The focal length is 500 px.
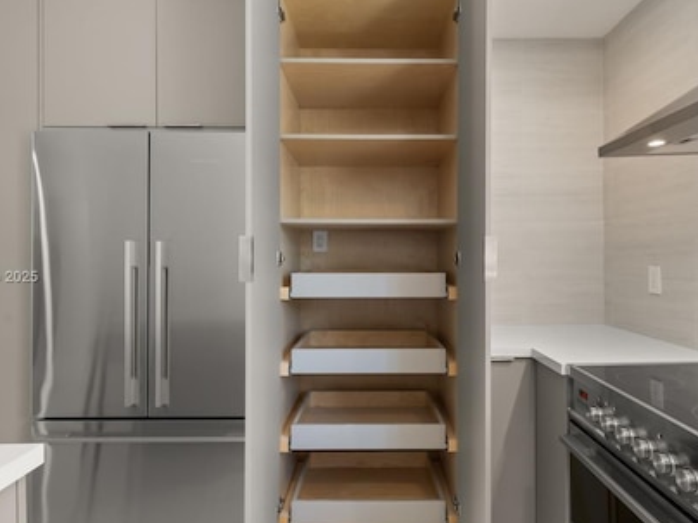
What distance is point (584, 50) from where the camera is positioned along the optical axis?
2509 millimetres

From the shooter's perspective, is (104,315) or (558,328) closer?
(104,315)

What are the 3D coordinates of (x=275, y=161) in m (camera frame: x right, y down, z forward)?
(-0.26, -0.36, 1.85)

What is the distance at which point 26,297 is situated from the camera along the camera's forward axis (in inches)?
79.0

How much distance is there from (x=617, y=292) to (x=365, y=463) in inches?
57.8

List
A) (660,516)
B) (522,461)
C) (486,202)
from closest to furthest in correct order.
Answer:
(660,516) < (486,202) < (522,461)

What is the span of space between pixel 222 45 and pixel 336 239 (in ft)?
3.13

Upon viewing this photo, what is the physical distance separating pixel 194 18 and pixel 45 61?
606 mm

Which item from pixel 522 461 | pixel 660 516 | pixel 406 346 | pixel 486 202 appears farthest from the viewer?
pixel 406 346

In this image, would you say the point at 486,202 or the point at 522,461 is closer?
the point at 486,202

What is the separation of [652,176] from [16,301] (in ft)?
8.66

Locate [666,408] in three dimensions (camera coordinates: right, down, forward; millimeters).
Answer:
(754, 349, 1140)

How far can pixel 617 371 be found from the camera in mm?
1481

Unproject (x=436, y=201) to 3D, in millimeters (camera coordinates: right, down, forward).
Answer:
(432, -293, 2436)

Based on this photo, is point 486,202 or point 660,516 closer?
point 660,516

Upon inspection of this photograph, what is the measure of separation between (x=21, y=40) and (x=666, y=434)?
8.35 feet

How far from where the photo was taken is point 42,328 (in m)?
1.90

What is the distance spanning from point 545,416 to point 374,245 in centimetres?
110

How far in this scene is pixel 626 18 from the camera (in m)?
2.30

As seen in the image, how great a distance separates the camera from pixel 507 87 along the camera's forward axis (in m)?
2.50

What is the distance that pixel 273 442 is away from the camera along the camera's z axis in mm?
1797

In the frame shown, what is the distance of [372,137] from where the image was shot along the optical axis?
6.23 ft

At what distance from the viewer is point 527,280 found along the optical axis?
8.11ft
